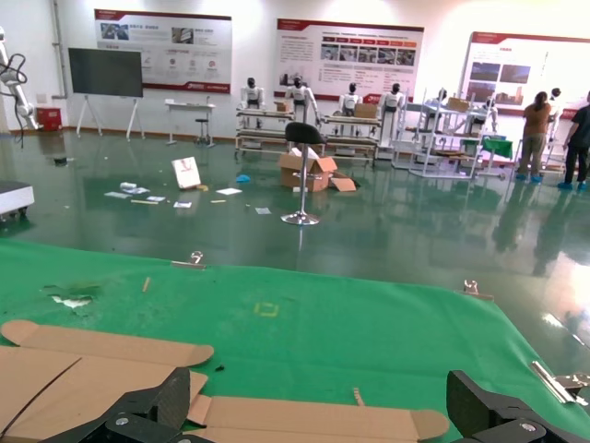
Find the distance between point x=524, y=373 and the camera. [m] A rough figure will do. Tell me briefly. About 0.5 meters.
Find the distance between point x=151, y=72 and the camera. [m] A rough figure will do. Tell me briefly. About 5.2 meters.
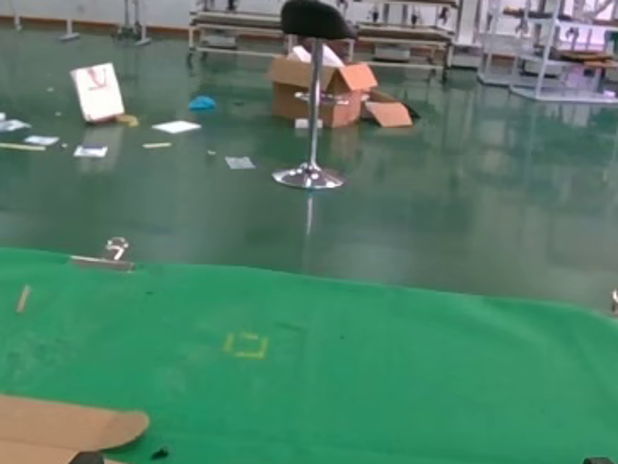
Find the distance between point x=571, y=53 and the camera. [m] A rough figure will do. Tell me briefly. About 4.9 meters.
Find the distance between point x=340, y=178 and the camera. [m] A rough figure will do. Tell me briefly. About 3.3 meters.
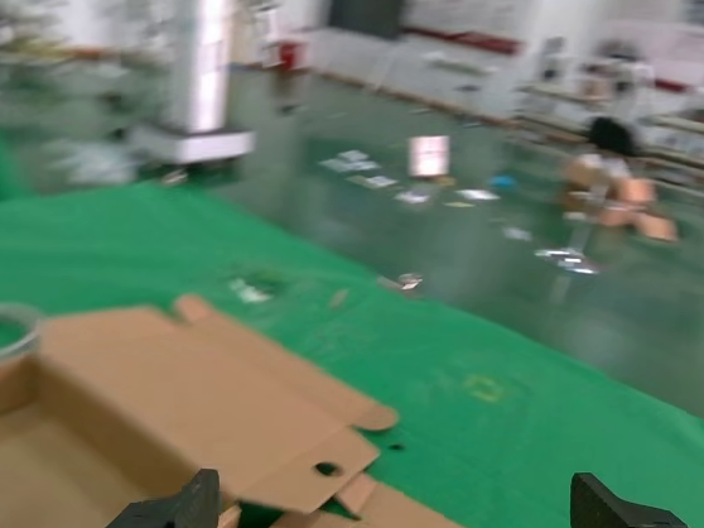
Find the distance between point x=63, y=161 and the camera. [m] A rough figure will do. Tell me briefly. About 3.1 meters.
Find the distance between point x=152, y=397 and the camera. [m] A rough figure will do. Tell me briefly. About 0.4 meters.
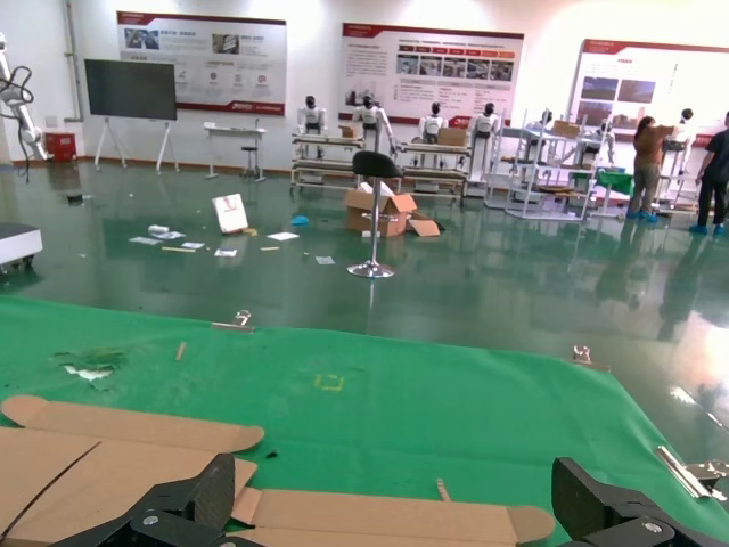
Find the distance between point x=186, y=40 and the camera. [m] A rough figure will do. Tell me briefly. About 5.0 meters.
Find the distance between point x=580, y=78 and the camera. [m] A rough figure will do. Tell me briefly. About 4.5 meters.
